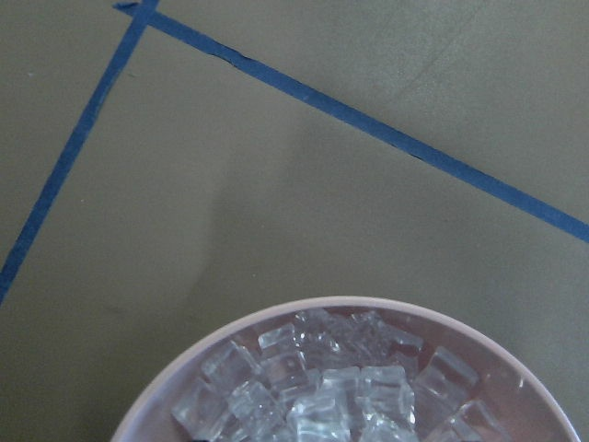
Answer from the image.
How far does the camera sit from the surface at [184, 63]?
Estimated at 26.4 centimetres.
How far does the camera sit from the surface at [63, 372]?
Estimated at 26.1 centimetres.
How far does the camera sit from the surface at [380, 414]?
Estimated at 20.3 centimetres.
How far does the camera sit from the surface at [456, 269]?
Estimated at 26.2 centimetres.
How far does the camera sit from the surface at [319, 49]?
Estimated at 26.4 centimetres.
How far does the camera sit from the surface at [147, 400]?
Estimated at 16.5 centimetres.
